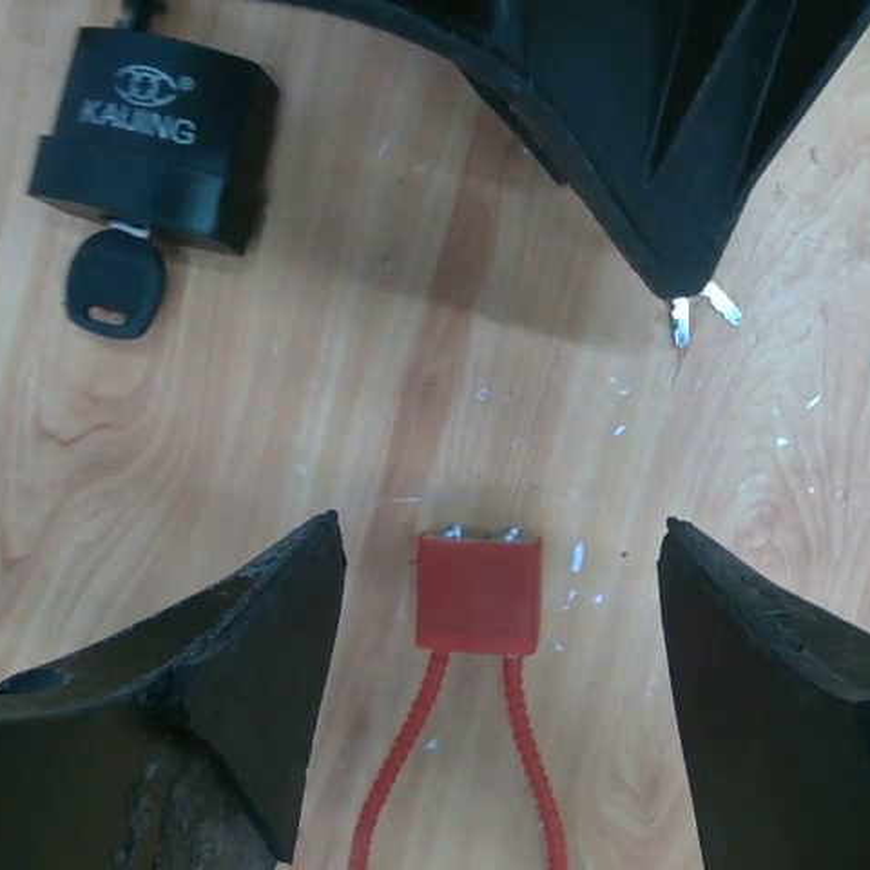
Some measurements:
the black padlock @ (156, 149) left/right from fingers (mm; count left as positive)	89
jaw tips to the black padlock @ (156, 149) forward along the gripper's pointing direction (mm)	102
